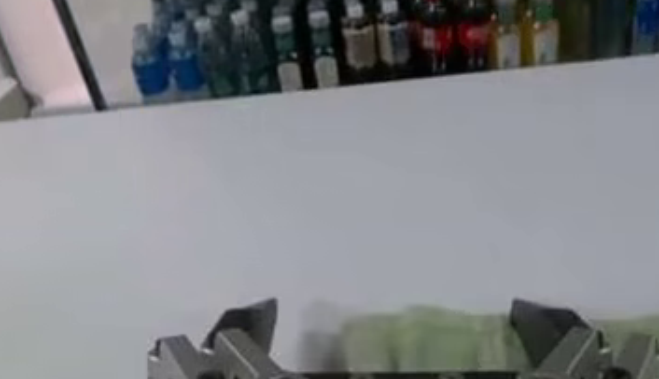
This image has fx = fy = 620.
Can you see whether pixel (x=99, y=210) or pixel (x=424, y=344) is farther from the camera?
=> Of pixel (x=99, y=210) and pixel (x=424, y=344), the one sitting further away is pixel (x=99, y=210).
Pixel (x=430, y=239) and pixel (x=232, y=51): which is further from the camera?
=> When pixel (x=430, y=239) and pixel (x=232, y=51) are compared by camera distance, the farther is pixel (x=232, y=51).
Length of the straight line joining pixel (x=297, y=144) and pixel (x=424, y=344)?
=> Straight-line distance, pixel (x=297, y=144) to pixel (x=424, y=344): 0.162 meters.
How far is pixel (x=232, y=51) to pixel (x=430, y=239)?
=> The 3D distance between pixel (x=232, y=51) and pixel (x=430, y=239) comes to 0.982 meters.
